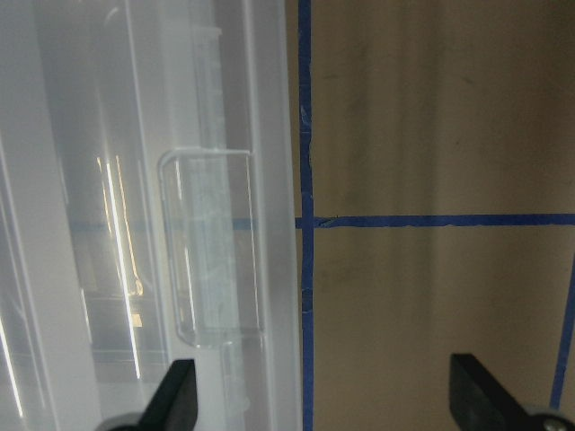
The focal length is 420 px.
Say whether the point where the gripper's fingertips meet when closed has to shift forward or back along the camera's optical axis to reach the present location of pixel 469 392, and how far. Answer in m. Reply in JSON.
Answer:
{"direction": "back", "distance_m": 0.032}

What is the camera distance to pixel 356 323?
0.386 metres

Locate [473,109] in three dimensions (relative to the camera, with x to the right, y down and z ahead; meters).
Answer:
(0.148, -0.086, 0.337)

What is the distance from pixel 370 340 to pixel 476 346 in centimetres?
9.9

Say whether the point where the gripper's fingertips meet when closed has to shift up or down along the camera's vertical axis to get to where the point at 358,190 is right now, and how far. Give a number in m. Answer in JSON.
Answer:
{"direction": "up", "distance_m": 0.079}

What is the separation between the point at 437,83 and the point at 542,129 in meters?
0.095

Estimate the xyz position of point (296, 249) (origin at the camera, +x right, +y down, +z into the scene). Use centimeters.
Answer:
(0.6, 3.0, 36.8)

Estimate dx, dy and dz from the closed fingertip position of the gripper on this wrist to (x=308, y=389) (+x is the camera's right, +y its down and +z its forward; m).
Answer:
(0.007, 0.111, 0.244)

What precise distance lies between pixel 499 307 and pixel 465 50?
0.225m

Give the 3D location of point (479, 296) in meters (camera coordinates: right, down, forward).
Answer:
(0.171, 0.073, 0.377)

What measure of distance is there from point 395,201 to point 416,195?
0.018 meters

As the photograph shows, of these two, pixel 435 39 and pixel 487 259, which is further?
pixel 487 259

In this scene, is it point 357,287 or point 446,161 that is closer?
point 446,161

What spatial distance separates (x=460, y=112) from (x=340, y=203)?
12.1 cm

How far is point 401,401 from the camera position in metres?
0.406

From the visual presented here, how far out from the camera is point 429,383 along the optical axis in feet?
1.314

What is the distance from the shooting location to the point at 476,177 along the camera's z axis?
351 mm

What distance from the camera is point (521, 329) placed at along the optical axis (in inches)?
15.12

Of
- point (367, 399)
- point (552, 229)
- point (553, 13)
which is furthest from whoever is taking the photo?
point (367, 399)

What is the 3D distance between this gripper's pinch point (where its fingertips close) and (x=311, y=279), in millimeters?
216

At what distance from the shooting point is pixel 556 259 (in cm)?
36.7

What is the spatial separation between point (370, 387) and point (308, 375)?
0.201ft

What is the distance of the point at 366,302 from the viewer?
0.381m

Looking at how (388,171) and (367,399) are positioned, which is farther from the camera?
(367,399)

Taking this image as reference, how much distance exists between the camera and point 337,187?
1.166ft

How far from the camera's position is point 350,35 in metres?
0.326

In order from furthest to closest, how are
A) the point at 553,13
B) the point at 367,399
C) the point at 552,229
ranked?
1. the point at 367,399
2. the point at 552,229
3. the point at 553,13
